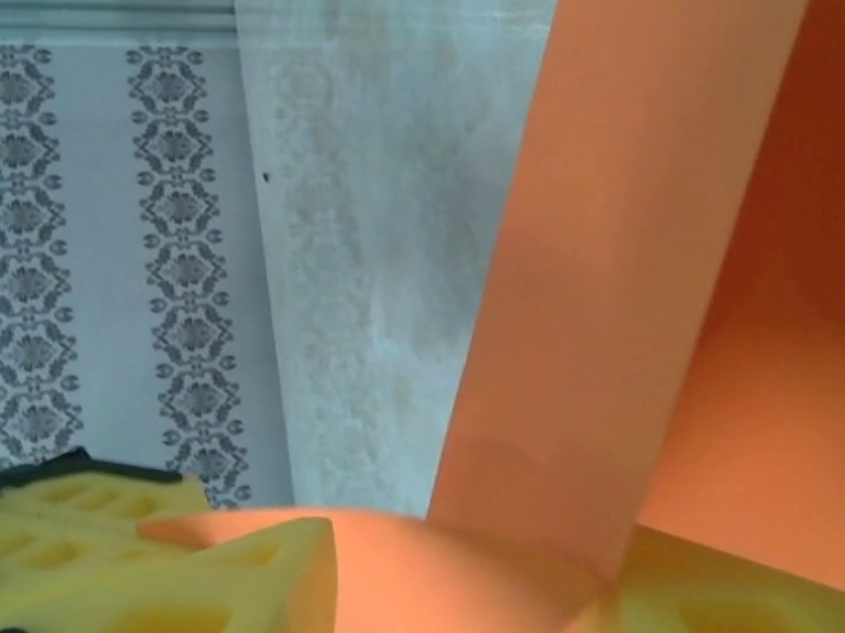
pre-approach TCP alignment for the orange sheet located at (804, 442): 5.3 cm right; 0.0 cm up
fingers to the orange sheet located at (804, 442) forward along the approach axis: 2.1 cm
